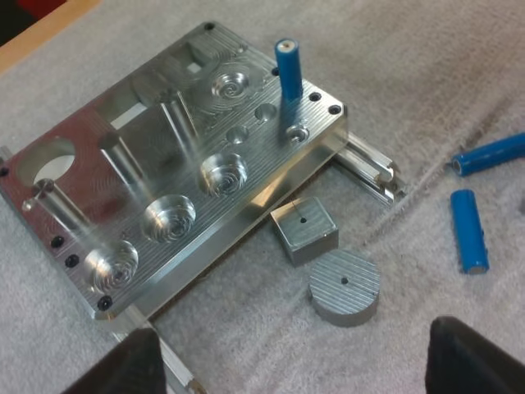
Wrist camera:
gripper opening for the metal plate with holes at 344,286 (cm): 5
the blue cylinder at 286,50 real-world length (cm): 5
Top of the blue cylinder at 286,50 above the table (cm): 10
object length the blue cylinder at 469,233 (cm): 7
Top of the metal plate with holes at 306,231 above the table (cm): 3
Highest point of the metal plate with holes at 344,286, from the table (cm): 3
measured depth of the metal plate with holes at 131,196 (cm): 38
